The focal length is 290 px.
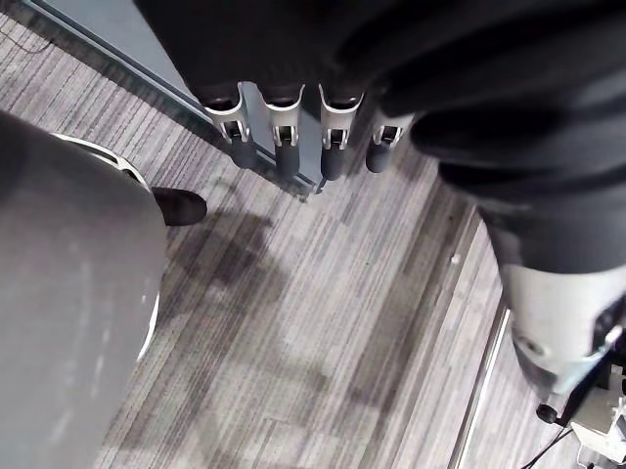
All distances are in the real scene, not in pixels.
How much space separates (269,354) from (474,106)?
0.652m

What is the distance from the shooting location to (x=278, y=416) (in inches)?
25.50

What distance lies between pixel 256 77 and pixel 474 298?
0.979 m

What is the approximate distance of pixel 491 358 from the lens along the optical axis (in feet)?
2.373

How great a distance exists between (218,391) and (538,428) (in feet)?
3.868

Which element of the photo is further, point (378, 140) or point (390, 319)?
point (390, 319)

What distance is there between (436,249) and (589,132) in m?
0.831

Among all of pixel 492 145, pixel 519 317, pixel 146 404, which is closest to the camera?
pixel 492 145

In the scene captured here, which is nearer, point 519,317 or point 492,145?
point 492,145

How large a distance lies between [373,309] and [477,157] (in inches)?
28.07

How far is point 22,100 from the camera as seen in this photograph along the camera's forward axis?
17.96 inches

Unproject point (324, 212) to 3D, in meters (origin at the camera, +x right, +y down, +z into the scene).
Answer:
(0.005, -0.072, 0.686)

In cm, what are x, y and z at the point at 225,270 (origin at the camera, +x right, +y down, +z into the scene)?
(-19.4, 5.3, 59.9)

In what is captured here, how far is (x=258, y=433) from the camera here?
0.630 meters

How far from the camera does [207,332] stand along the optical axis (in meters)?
0.587

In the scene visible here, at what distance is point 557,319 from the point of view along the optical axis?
9.3 centimetres

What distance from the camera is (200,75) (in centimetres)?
7.9

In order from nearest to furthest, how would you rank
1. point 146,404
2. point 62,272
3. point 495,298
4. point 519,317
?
point 519,317, point 62,272, point 146,404, point 495,298

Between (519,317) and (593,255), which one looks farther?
(519,317)

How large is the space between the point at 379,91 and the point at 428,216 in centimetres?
80.0

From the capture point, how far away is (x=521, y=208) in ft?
0.225

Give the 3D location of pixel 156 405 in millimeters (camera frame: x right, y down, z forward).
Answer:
(-306, 299, 551)

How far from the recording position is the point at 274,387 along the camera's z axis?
2.112ft
